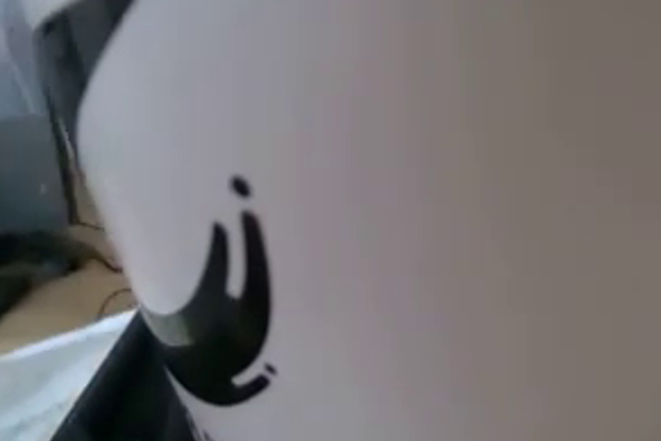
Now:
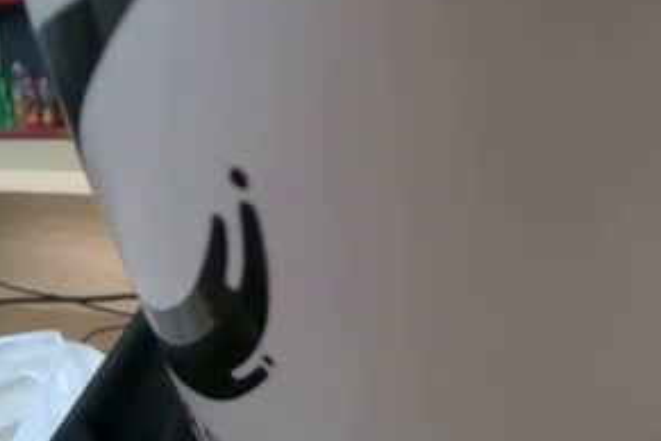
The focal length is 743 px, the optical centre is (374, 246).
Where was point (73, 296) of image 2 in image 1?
hidden
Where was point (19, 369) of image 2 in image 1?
hidden
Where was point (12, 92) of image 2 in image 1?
hidden
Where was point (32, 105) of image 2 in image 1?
hidden
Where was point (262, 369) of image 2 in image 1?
on the gripper
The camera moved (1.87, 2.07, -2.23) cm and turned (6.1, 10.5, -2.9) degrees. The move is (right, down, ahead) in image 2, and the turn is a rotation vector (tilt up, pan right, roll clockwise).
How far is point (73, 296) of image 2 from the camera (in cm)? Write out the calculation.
Match in image 1: hidden, so can't triangulate
Depth ≈ 74.0 cm
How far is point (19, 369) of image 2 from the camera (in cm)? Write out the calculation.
Match in image 1: hidden, so can't triangulate
Depth ≈ 49.6 cm
